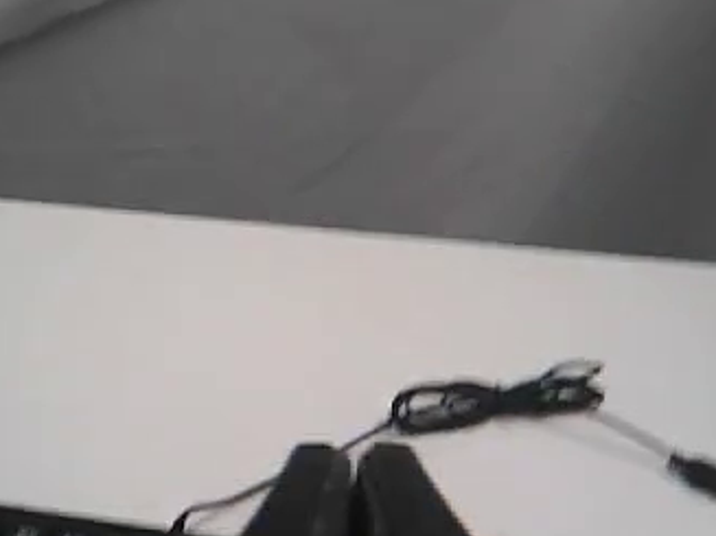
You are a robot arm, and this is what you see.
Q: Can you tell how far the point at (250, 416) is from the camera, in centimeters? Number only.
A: 56.4
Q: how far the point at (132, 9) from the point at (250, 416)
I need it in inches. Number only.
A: 29.7
